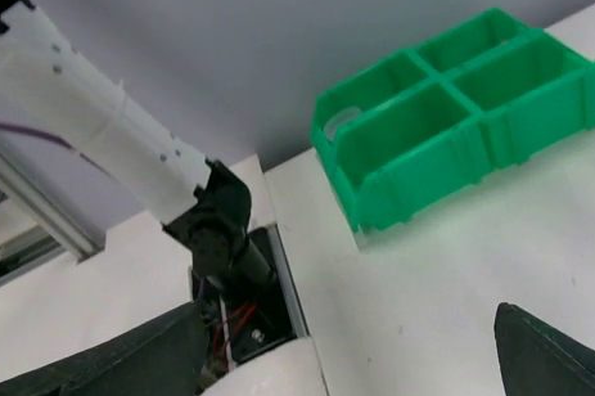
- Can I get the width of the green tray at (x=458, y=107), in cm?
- 33.6 centimeters
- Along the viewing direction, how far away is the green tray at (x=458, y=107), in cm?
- 56.2 centimeters
